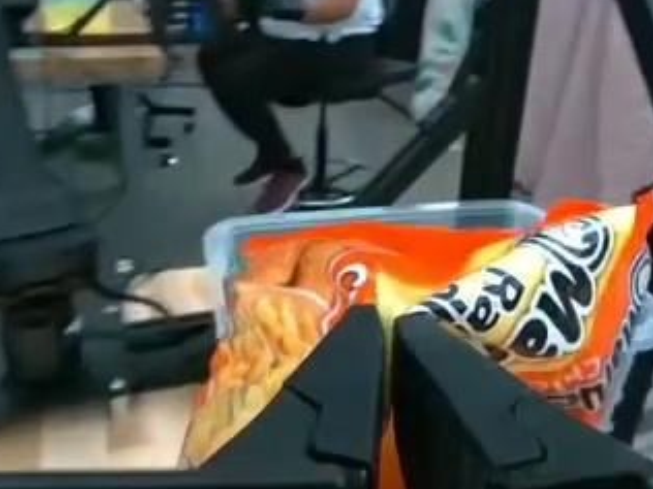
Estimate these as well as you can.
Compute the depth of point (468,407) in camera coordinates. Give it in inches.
Approximately 2.8 in.
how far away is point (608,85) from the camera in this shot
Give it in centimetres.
Somewhere near 253.9 cm.
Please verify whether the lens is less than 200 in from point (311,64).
Yes.
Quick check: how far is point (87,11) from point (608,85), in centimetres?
188.6 cm
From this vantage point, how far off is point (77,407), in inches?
Approximately 20.7 in.
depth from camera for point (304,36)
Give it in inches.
Looks like 83.1 in.
